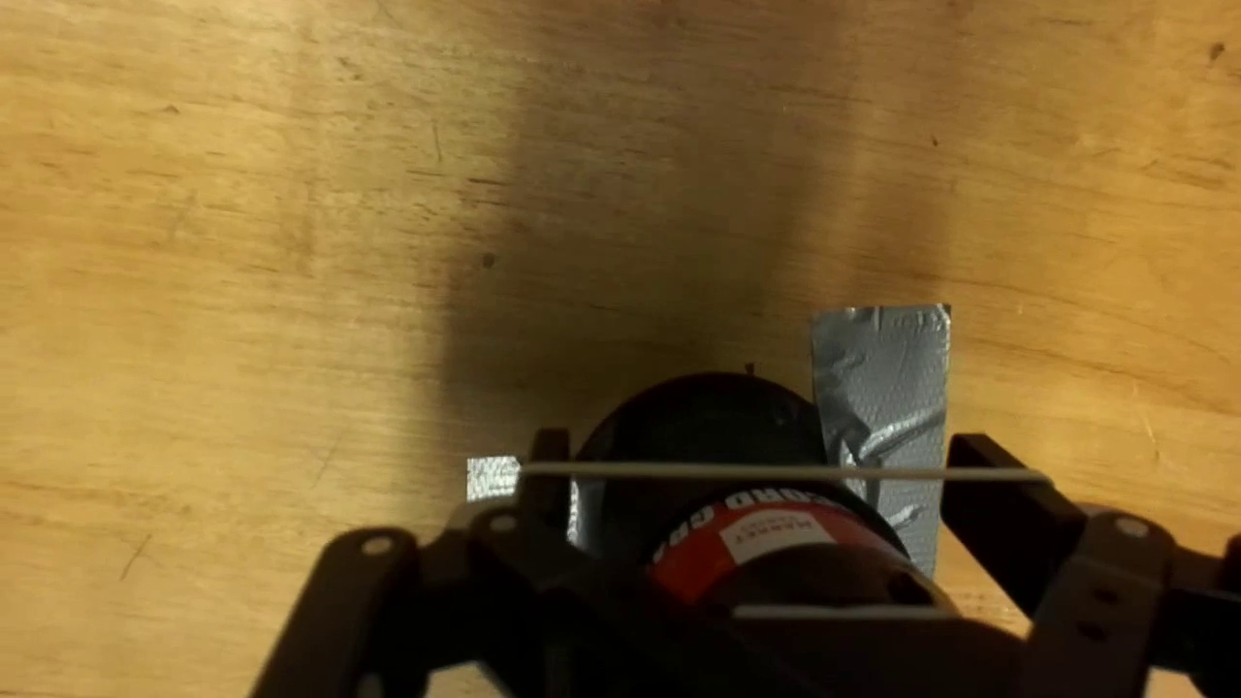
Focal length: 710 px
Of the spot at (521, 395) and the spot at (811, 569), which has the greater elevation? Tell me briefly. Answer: Of the spot at (521, 395) and the spot at (811, 569), the spot at (811, 569) is higher.
